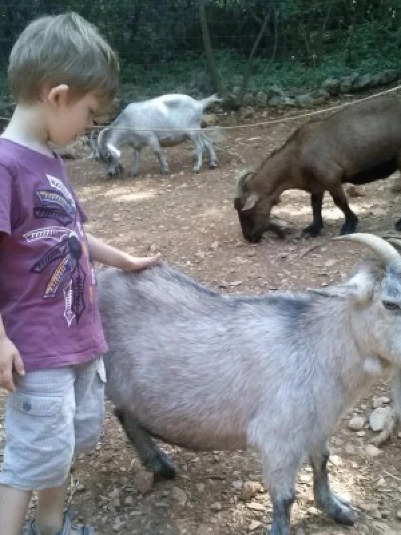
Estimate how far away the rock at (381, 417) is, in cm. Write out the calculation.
Endpoints: (379, 407), (379, 431)
Actual span ~ 10.7 cm
Span in the image = 431 - 407 = 24 px
Focal length ~ 700 px
Depth = focal length * actual span / span in the image = 700 * 10.7 / 24 = 312.1 cm
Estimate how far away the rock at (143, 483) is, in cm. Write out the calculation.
Endpoints: (144, 469), (144, 493)
Actual span ~ 9.4 cm
Span in the image = 493 - 469 = 24 px
Depth = focal length * actual span / span in the image = 700 * 9.4 / 24 = 274.2 cm
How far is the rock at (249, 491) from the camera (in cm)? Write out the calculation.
Endpoints: (240, 490), (262, 490)
Actual span ~ 8.7 cm
Span in the image = 262 - 240 = 22 px
Depth = focal length * actual span / span in the image = 700 * 8.7 / 22 = 276.8 cm
